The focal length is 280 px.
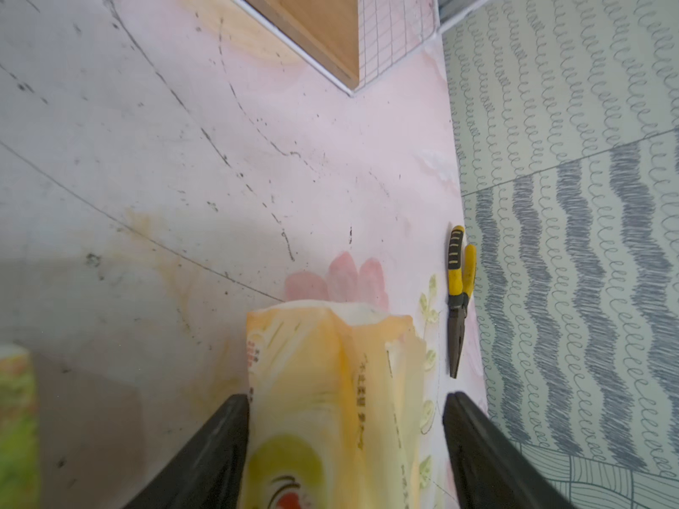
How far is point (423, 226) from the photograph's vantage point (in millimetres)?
303

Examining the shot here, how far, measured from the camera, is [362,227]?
0.226m

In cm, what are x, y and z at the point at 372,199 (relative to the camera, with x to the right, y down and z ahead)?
(2.8, -4.5, 24.2)

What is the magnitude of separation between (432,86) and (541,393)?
0.420 meters

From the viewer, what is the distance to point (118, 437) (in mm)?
106

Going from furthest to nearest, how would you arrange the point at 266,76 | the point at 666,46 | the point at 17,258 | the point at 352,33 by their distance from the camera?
the point at 666,46 → the point at 352,33 → the point at 266,76 → the point at 17,258

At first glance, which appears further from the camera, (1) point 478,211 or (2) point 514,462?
(1) point 478,211

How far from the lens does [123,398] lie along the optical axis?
108 millimetres

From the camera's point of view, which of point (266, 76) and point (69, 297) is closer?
point (69, 297)

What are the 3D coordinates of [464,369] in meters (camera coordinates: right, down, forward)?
(0.141, 0.121, 0.321)

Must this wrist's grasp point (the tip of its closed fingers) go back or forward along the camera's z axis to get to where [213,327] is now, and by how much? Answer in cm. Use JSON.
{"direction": "forward", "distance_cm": 3.9}

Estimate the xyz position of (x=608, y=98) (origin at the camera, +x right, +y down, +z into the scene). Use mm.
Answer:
(352, -191, 359)

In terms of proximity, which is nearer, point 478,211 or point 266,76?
point 266,76

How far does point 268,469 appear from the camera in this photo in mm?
84

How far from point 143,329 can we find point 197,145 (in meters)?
0.083

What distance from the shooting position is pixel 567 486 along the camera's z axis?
14.07 inches

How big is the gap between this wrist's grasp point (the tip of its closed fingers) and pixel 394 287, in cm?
15.8

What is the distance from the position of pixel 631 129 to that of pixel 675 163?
6.0 cm

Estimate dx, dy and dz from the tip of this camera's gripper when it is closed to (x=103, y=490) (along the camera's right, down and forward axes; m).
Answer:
(-0.083, 0.027, 0.005)

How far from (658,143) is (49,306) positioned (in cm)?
54.2

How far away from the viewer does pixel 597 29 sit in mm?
373

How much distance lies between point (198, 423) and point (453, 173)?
1.274 ft

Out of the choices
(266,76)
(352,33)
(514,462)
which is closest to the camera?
(514,462)

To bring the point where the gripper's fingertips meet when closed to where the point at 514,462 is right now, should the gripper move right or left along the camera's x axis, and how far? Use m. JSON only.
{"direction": "right", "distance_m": 0.037}

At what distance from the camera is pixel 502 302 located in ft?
1.405

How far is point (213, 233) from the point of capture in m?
0.141

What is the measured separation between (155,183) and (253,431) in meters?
0.103
